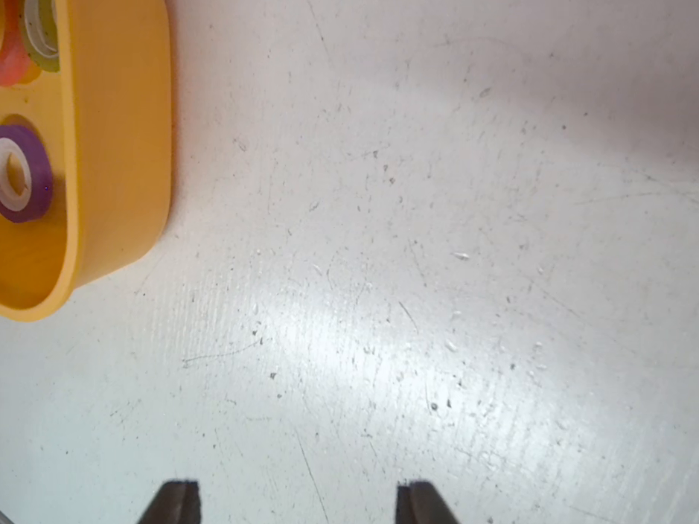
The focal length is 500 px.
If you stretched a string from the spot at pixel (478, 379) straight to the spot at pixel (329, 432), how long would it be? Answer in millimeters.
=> Close to 74 millimeters.
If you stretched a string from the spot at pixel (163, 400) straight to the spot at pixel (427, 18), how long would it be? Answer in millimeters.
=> Close to 224 millimeters.
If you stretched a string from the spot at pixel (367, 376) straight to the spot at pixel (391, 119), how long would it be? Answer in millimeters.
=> Close to 99 millimeters.
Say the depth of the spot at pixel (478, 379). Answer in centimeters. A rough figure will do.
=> It's about 19 centimeters away.
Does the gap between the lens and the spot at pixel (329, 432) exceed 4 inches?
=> Yes
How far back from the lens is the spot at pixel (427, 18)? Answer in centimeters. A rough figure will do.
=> 17 centimeters, roughly.
